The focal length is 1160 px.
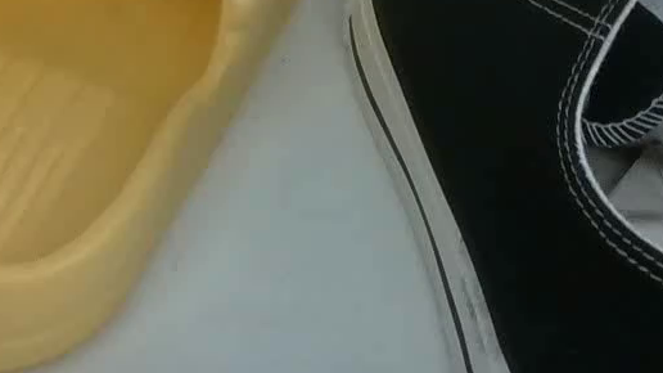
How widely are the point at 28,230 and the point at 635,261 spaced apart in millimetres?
128

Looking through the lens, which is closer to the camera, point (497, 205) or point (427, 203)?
point (497, 205)

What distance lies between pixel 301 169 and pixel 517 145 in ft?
0.250

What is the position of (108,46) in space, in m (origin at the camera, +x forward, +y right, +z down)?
(0.308, -0.059, -0.037)

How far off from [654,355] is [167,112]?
138 millimetres

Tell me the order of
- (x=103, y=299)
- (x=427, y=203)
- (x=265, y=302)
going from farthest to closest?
(x=427, y=203) > (x=265, y=302) > (x=103, y=299)

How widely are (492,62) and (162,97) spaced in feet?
0.279

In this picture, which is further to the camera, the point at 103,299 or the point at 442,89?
the point at 442,89

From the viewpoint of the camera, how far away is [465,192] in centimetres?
26.5

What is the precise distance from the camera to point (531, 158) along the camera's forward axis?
0.799 feet

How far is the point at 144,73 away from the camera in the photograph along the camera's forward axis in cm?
30.2

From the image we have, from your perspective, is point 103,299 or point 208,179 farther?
point 208,179

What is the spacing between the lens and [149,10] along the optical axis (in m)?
0.322

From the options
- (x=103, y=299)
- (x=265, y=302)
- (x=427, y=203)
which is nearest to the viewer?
(x=103, y=299)

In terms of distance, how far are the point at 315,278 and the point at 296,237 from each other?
1.4cm

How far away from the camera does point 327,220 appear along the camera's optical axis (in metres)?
0.295

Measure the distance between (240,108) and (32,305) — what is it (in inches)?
4.27

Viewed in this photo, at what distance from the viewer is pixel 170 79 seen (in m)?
0.302

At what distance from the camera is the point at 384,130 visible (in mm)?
324

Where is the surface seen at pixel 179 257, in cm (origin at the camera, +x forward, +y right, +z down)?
(27.6, -3.6, 1.7)

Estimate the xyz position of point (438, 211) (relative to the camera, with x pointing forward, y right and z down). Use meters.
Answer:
(0.294, 0.027, 0.006)

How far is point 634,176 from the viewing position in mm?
284

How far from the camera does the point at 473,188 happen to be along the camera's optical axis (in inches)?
10.29
